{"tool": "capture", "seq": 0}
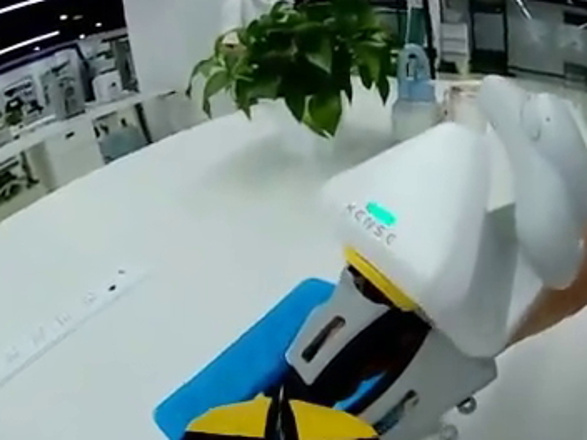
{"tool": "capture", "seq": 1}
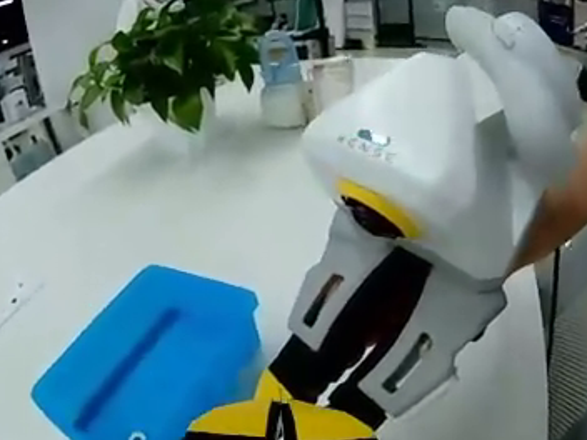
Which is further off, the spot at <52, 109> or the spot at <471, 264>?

The spot at <52, 109>.

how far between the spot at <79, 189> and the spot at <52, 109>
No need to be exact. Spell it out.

Ninety-three inches.

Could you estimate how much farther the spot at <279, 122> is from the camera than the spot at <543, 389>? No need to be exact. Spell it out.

Twenty inches.

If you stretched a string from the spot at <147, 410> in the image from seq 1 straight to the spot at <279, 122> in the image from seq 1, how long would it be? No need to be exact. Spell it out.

Twenty-four inches.

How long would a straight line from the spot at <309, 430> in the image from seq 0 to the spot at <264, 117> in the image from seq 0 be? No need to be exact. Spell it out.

Forty inches.

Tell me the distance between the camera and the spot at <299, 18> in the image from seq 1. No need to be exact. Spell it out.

Sixty-seven inches.

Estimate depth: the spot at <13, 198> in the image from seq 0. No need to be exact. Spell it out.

One hundred twenty-two inches.

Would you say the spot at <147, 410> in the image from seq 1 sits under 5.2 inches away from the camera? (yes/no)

No.

